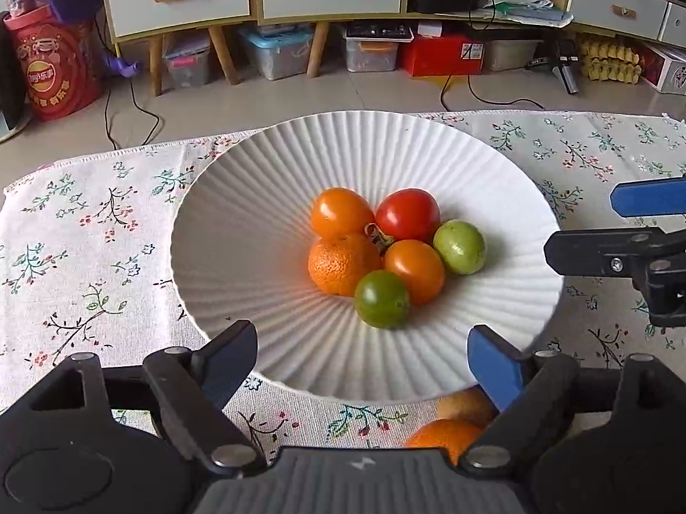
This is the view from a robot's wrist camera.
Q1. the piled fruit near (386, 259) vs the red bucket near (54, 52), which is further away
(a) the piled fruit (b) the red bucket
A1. b

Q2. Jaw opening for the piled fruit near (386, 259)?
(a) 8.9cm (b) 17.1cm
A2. a

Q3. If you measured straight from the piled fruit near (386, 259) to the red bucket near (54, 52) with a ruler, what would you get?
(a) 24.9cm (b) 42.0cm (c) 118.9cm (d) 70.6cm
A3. c

